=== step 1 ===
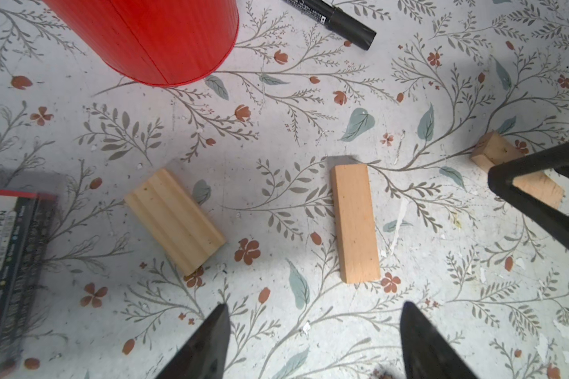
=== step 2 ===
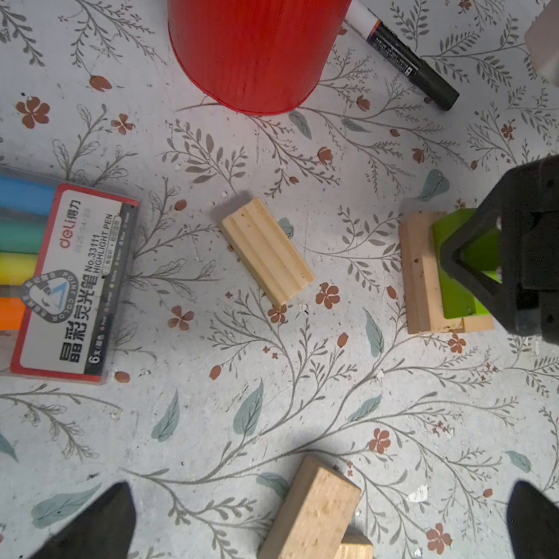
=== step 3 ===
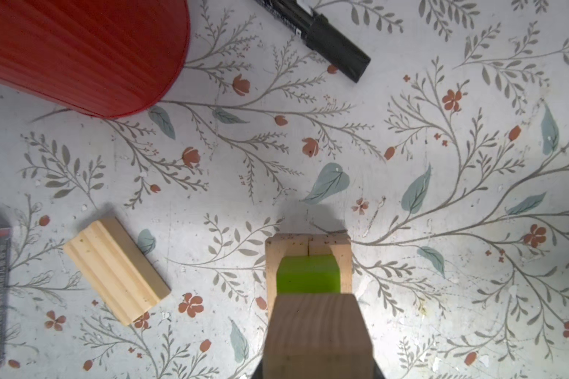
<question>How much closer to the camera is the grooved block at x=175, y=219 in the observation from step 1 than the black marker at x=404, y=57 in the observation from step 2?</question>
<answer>122 millimetres.</answer>
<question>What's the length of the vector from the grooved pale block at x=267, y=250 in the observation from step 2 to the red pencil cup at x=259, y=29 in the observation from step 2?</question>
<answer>108 millimetres.</answer>
